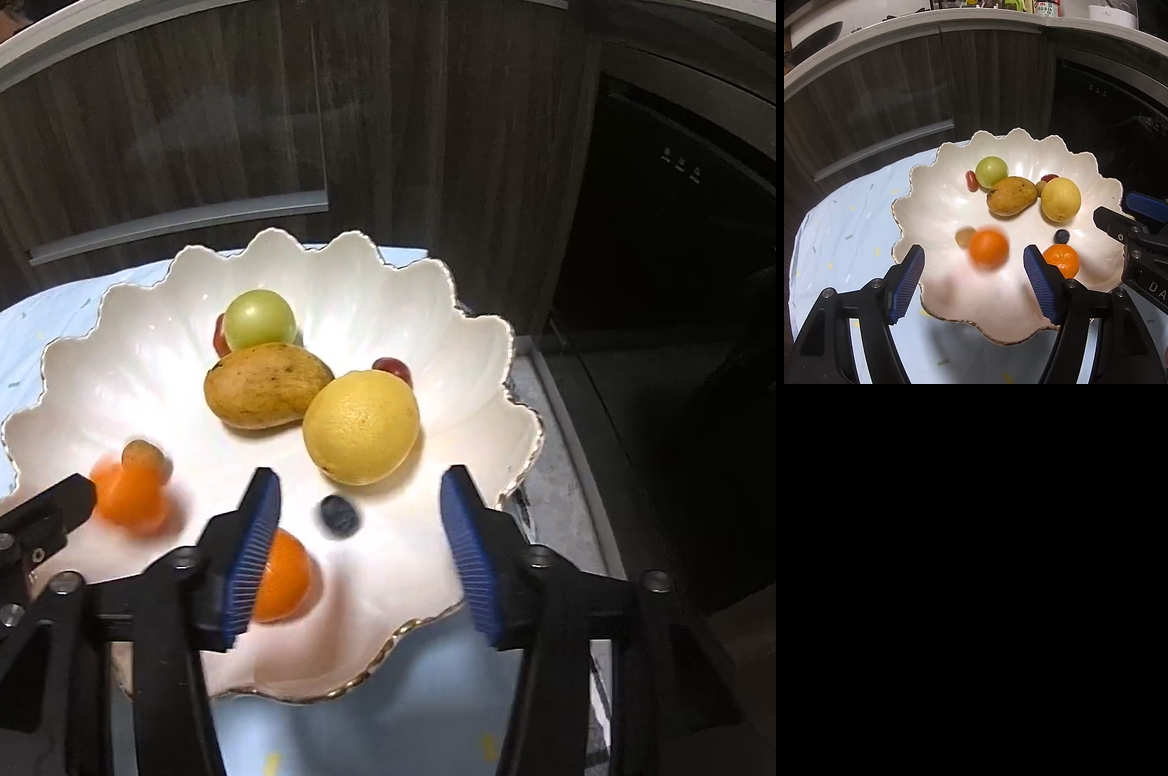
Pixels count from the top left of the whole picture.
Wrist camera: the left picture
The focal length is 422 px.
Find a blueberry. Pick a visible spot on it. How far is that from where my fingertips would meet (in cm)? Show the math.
Where the fingertips would meet: pixel (362, 482), depth ≈ 12.9 cm
Blueberry: pixel (340, 516), depth ≈ 20.0 cm
Ahead = object depth - fingertip depth = 20.0 - 12.9 = 7.1 cm
Right of the fingertips ≈ -1.0 cm
Down from the fingertips ≈ 3.8 cm
Straight-line distance = sqrt(ahead^2 + right^2 + down^2) = sqrt(7.1^2 + (-1.0)^2 + 3.8^2) = 8.1 cm
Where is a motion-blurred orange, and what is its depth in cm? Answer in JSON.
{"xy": [132, 494], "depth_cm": 17.3}
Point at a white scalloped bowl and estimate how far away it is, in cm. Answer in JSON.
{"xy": [135, 333], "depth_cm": 26.9}
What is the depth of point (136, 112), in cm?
46.8
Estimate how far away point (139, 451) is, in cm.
21.2
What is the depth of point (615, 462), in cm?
57.4
